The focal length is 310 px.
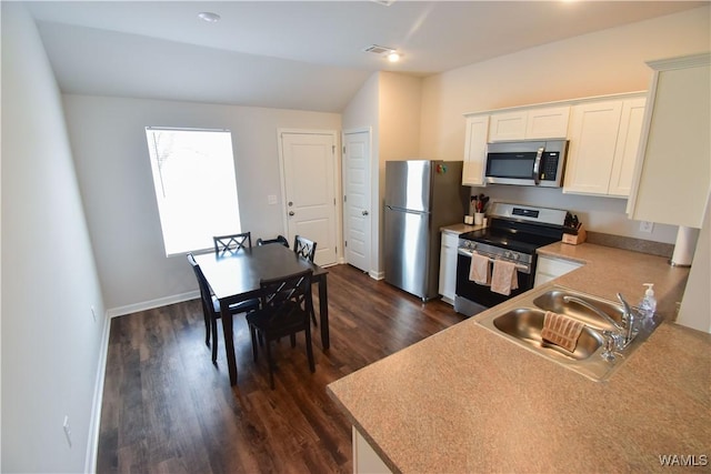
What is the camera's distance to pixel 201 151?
3.79 m

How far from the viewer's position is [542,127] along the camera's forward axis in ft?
9.11

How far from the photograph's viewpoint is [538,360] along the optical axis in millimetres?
1229

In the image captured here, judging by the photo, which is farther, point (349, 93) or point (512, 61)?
point (349, 93)

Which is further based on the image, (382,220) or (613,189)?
(382,220)

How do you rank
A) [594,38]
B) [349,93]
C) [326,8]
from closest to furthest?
[326,8] < [594,38] < [349,93]

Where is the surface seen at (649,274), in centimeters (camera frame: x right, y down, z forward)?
(197, 25, 209)

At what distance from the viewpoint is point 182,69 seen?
10.1 ft

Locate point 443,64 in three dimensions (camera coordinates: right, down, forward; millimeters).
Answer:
(1015, -1978, 3582)

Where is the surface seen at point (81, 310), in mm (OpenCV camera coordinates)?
(-1997, 535, 2273)

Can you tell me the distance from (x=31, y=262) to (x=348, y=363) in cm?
211

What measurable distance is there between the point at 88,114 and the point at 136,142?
1.45 ft

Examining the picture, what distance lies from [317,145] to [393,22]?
2.33 metres

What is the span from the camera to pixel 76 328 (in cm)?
202

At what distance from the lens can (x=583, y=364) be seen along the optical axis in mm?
1203

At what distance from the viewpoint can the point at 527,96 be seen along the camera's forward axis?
125 inches

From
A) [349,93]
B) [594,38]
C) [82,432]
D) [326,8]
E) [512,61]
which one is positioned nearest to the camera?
[82,432]

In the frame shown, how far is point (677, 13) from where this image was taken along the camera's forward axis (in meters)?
2.24

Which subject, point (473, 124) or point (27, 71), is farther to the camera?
point (473, 124)

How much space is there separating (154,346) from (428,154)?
386cm

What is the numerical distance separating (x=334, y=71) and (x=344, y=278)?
106 inches

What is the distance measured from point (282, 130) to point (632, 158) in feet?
12.2

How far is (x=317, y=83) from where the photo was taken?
3.88 metres
